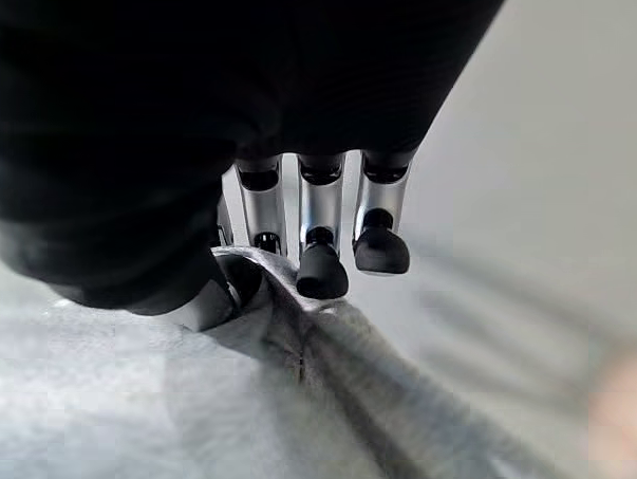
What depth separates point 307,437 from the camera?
0.296 feet

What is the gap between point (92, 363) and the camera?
0.342ft

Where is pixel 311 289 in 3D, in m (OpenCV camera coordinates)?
(-0.002, 0.016, 0.109)

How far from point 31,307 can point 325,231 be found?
159 mm

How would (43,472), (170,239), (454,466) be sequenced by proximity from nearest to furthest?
1. (170,239)
2. (43,472)
3. (454,466)

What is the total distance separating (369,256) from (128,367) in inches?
3.65

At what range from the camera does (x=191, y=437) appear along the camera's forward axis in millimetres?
91

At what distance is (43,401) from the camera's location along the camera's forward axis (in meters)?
0.097

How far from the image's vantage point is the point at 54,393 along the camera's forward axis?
98 mm

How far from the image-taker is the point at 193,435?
0.091 m

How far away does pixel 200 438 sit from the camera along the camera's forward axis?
0.091 metres

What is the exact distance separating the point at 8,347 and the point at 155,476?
72mm

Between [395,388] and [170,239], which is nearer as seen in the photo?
[170,239]

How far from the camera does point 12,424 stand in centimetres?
9.2

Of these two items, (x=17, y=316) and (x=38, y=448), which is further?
(x=17, y=316)

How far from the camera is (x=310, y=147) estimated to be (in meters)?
0.084

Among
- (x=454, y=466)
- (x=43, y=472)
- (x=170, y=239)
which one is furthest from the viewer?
(x=454, y=466)

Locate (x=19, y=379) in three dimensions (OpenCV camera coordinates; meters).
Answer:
(-0.097, 0.045, 0.102)

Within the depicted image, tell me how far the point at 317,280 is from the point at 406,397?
0.044m

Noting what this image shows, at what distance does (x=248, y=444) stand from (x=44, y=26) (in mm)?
97

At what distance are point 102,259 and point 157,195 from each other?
16mm

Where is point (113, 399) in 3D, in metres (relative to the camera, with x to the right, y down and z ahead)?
(-0.062, 0.048, 0.096)
